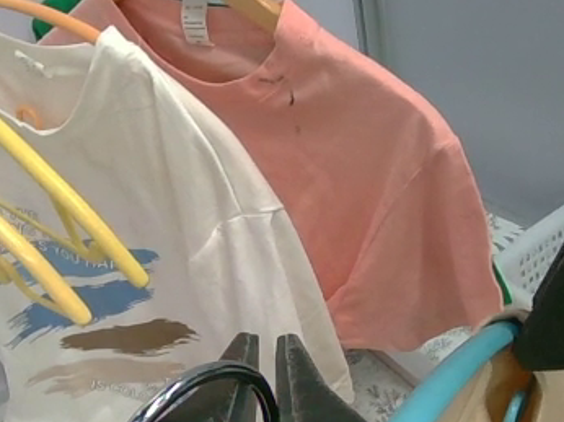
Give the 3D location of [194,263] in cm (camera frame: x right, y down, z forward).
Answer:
(-5.9, 3.6, 42.6)

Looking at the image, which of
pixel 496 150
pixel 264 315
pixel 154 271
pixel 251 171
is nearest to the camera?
pixel 251 171

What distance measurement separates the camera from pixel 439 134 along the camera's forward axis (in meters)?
0.428

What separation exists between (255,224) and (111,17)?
26.1 cm

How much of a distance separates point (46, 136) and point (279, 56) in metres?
0.174

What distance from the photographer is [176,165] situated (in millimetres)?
395

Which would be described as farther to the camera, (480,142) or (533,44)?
(480,142)

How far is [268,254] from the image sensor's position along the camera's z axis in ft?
1.314

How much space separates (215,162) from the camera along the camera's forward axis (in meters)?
0.383

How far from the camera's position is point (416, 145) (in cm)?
44.0

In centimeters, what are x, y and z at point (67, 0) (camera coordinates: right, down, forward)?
(-20.1, -19.6, 60.7)

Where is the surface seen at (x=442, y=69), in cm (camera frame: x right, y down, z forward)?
(22.2, -19.4, 89.7)

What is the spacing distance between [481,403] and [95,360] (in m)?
0.501

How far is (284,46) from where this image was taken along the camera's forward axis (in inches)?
17.99

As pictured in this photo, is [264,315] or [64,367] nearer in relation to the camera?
[264,315]

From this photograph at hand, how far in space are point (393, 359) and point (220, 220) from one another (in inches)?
13.98

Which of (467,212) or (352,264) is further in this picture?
(352,264)

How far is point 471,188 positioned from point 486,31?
0.447 m

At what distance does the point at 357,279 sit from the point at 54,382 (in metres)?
0.370

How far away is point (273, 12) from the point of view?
458 millimetres

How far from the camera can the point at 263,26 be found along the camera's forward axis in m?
0.470

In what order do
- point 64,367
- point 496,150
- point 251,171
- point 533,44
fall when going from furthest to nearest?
point 496,150 > point 533,44 > point 64,367 > point 251,171

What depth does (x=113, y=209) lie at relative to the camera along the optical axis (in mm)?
480
